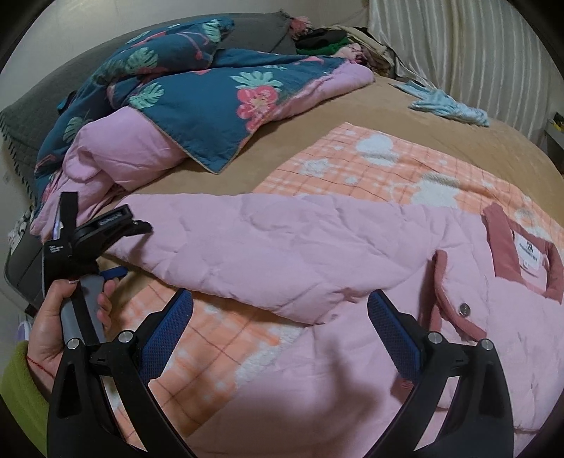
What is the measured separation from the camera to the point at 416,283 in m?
0.181

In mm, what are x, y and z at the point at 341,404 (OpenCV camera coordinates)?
(46, 131, 119)

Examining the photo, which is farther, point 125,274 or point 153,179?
point 153,179

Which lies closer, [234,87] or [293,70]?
[234,87]

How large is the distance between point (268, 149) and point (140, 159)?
294mm

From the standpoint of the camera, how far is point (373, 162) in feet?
1.229

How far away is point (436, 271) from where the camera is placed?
0.527 ft

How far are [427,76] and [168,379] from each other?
2701 millimetres

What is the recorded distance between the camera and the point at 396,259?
203 millimetres

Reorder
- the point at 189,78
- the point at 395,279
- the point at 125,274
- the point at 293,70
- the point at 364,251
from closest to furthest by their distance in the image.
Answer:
1. the point at 395,279
2. the point at 364,251
3. the point at 125,274
4. the point at 189,78
5. the point at 293,70

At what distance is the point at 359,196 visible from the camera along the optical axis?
0.321m

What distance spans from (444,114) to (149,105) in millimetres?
967

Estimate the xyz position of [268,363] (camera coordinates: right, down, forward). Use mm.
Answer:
(-11, 121, 171)

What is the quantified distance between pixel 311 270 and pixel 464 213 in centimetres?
25.7

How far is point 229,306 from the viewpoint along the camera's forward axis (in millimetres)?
217

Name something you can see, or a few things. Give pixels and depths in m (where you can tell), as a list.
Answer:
- tan bed (317,116): 0.582 m
- pink quilted jacket (352,370): 0.137 m
- light blue garment (444,101): 0.599 m
- orange checked blanket (405,169): 0.350 m
- white curtain (476,45)

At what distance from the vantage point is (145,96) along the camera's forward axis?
36.2 centimetres

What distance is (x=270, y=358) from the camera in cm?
17.5
